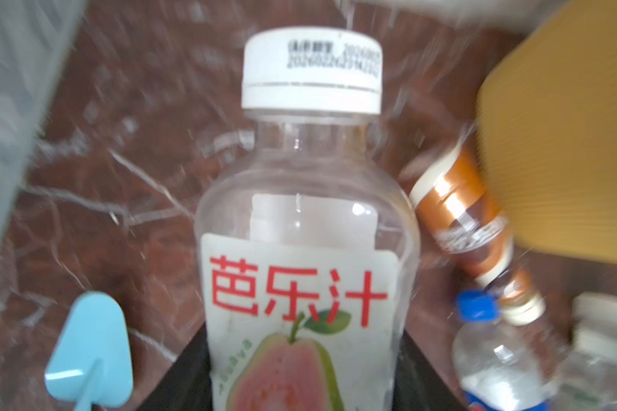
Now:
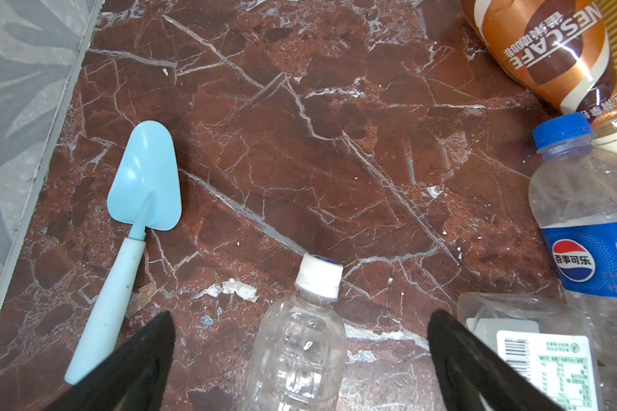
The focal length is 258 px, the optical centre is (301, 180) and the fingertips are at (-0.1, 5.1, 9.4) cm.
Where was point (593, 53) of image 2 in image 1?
[498, 253]
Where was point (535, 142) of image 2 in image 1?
[458, 307]
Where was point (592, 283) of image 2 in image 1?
out of view
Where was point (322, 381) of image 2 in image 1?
out of view
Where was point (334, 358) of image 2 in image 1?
out of view
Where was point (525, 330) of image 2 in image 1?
out of view
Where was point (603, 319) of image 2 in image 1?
out of view
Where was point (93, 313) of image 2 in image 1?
out of view
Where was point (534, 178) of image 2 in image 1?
[456, 339]
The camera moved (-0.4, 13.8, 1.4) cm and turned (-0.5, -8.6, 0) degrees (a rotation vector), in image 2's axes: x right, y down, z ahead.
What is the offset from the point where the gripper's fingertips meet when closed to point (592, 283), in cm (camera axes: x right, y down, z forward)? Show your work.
In image 1: out of view, so can't triangulate
Depth by eye ≈ 16.6 cm
Right of the camera ≈ 18.8 cm
Down from the camera ≈ 6.2 cm
From the fingertips = (right, down, depth) - fingertips = (18.8, 6.2, 16.6) - (-0.1, 5.1, 9.4) = (18.9, 1.1, 7.2) cm
Between the fingers? no
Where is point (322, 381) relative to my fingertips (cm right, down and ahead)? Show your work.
In image 1: out of view, so can't triangulate
Depth by eye ≈ 15.5 cm
Right of the camera ≈ 1.2 cm
Down from the camera ≈ 11.3 cm
From the fingertips = (right, down, depth) - fingertips = (1.2, 11.3, 15.5) - (-0.1, 5.1, 9.4) = (1.3, 6.2, 6.1) cm
Between the fingers? no
